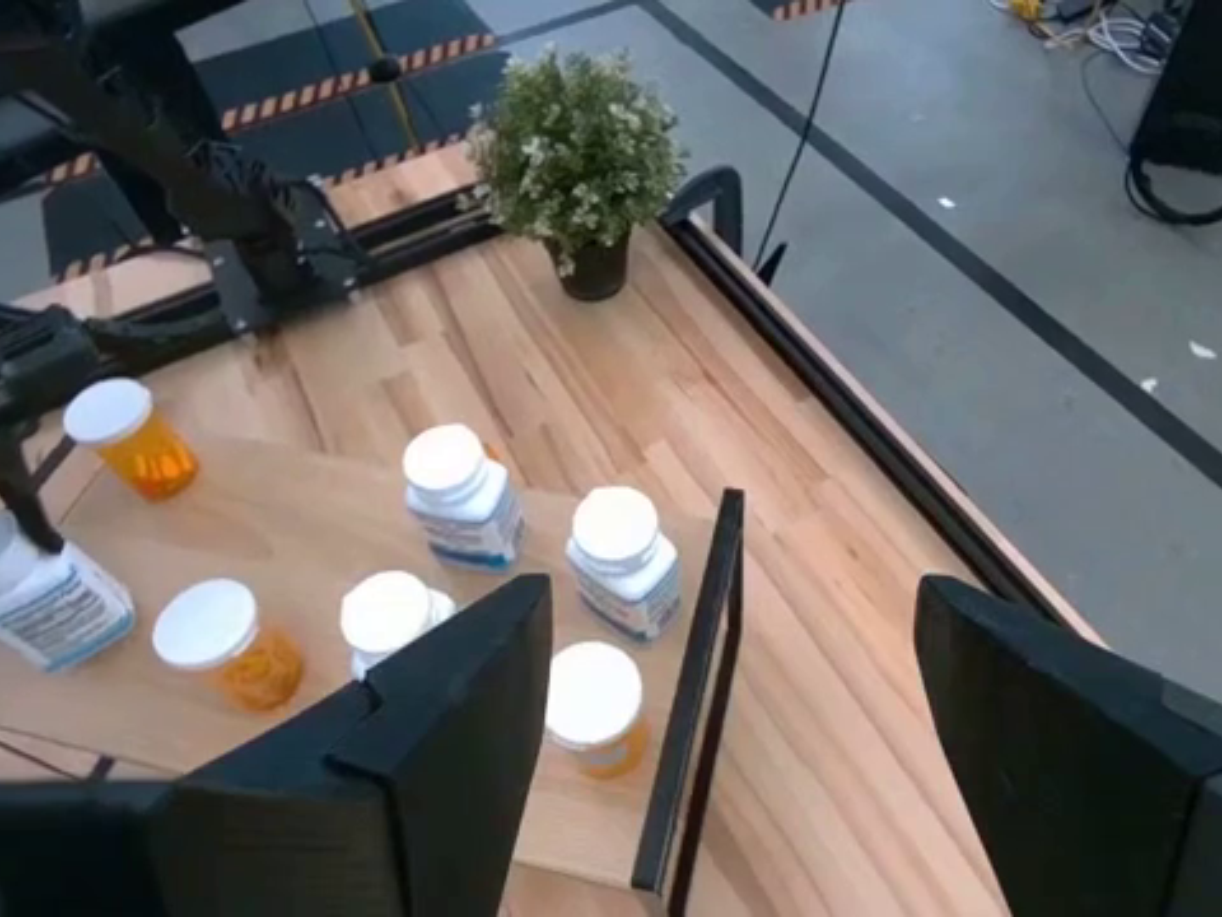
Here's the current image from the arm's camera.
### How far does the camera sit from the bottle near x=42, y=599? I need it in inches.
It's about 15.5 inches away.

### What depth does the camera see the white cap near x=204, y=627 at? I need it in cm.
Around 37.6 centimeters.

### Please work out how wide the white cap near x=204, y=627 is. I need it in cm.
I'd estimate 4.7 centimeters.

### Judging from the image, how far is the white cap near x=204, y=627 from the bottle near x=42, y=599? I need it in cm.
It comes to 9.2 centimeters.

